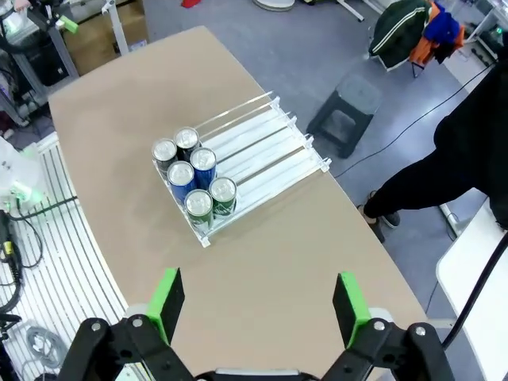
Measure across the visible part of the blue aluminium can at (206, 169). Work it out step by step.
Actual size ≈ 4.2 cm
Endpoints: (194, 169), (215, 169)
Size in the image = 215 - 194 = 21 px
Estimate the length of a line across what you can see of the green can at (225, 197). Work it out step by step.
Actual size ≈ 4.4 cm
Endpoints: (212, 197), (236, 197)
Size in the image = 236 - 212 = 24 px
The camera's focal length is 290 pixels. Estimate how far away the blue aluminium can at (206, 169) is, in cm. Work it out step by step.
Depth = focal length · actual size / size in the image = 290 · 4.2 / 21 = 58.0 cm
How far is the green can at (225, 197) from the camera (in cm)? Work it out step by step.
Depth = focal length · actual size / size in the image = 290 · 4.4 / 24 = 53.2 cm
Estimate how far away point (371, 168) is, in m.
1.819
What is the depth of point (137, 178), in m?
0.671
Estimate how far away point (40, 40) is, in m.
1.405
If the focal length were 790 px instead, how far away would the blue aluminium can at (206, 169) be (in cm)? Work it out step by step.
Depth = focal length · actual size / size in the image = 790 · 4.2 / 21 = 158.0 cm
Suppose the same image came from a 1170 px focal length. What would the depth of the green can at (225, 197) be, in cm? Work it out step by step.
Depth = focal length · actual size / size in the image = 1170 · 4.4 / 24 = 214.5 cm
